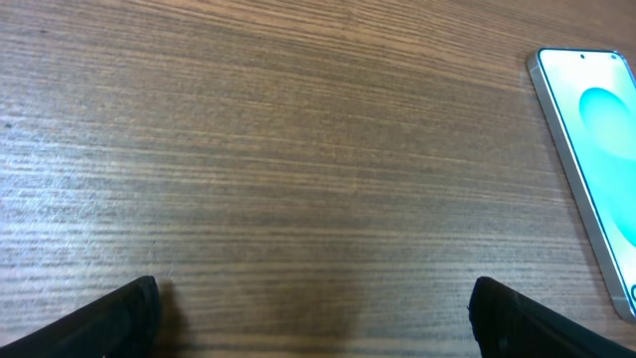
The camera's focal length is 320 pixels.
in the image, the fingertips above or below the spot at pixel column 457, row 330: Above.
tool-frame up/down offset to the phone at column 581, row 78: 4.5 cm up.
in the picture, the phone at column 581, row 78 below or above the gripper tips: Above.
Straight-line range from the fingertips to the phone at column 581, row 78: 19.5 cm.
